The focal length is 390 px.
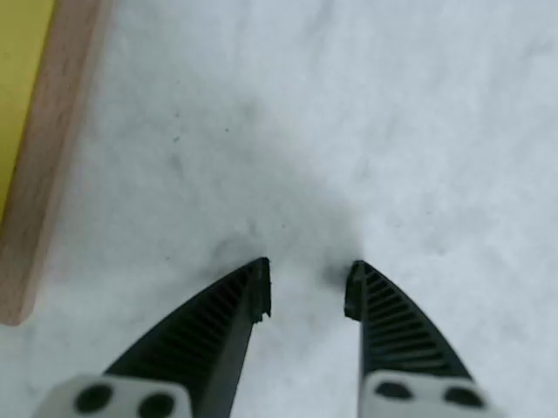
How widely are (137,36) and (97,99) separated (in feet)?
0.07

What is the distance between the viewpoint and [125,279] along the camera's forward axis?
0.415ft

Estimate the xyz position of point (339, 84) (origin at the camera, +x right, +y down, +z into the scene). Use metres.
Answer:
(0.015, -0.035, 0.112)

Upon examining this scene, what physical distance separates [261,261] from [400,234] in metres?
0.05

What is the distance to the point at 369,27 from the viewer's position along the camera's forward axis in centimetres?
10.7

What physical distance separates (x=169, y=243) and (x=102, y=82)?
0.164 feet

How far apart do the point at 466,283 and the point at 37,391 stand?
0.508 feet

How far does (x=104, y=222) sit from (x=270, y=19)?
0.08 metres

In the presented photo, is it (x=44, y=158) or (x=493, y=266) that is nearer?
(x=44, y=158)

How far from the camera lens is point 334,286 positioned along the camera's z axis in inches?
5.16

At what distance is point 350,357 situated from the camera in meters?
0.14

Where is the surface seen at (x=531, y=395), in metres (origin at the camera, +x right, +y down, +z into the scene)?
(0.094, 0.071, 0.149)

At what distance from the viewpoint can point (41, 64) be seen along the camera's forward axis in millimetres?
93

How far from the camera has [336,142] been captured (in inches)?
4.59

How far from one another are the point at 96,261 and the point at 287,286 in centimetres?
6.1

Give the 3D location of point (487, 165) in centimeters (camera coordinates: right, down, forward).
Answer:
(6.2, -1.3, 12.0)

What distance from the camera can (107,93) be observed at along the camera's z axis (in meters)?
0.11

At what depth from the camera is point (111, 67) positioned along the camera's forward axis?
0.352 ft

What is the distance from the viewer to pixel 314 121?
114 millimetres
